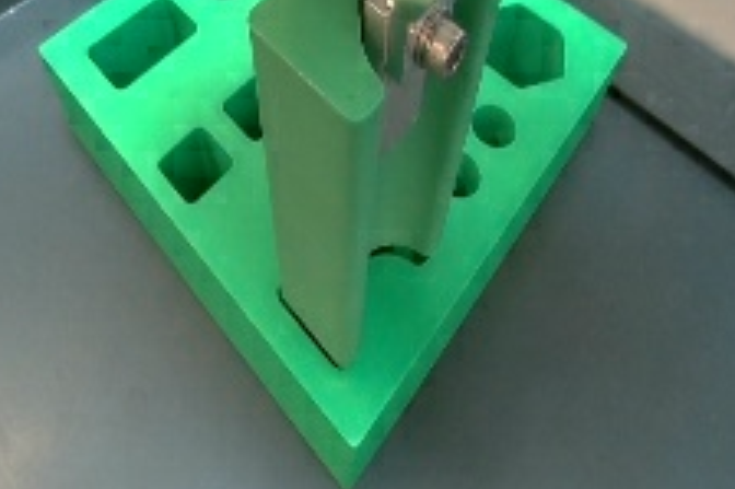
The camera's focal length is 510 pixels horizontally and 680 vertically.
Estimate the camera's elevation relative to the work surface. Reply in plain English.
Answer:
The lens's height over the work surface is 9.2 inches.
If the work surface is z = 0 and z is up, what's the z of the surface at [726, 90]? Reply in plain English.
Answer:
The surface at [726, 90] is 1.1 inches above the work surface.
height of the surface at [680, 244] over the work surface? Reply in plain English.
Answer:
Relative to the work surface, the height of the surface at [680, 244] is 0.0 inches.
